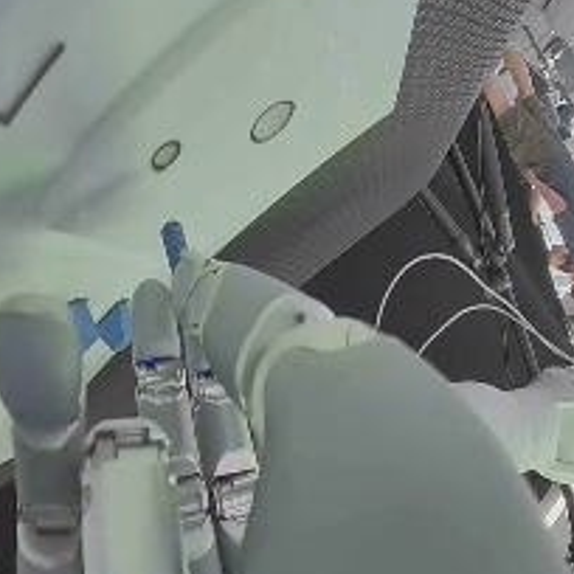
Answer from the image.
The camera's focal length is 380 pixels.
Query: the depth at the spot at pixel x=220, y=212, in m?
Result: 0.217 metres.
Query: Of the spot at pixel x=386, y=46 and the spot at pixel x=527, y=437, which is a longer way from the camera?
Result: The spot at pixel x=527, y=437.
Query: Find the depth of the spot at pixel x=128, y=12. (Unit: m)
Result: 0.079 metres.
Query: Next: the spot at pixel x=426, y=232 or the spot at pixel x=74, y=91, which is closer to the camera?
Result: The spot at pixel x=74, y=91.
